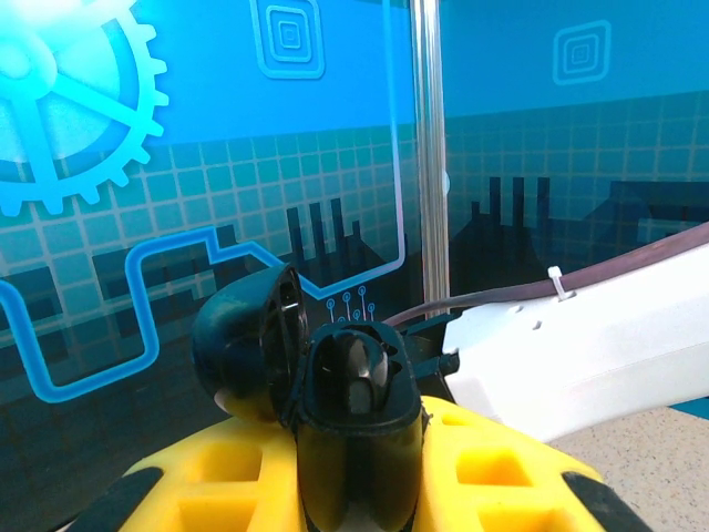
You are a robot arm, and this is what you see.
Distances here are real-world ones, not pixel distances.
| the point at (111, 451) to the point at (393, 99) straight line | 26.6 inches |
| measured depth of the point at (596, 108) | 24.0 inches |
| the point at (569, 441) depth (from camera) | 21.1 inches |
| nearer the camera, the point at (393, 99) or the point at (78, 505) | The point at (78, 505) |
| how much farther the point at (476, 194) is than the point at (111, 451) | 10.7 inches |
| distance from camera to the point at (519, 458) | 2.7 inches |
| estimated 3D distance, the point at (596, 108) to the point at (569, 441) | 18.0 inches |
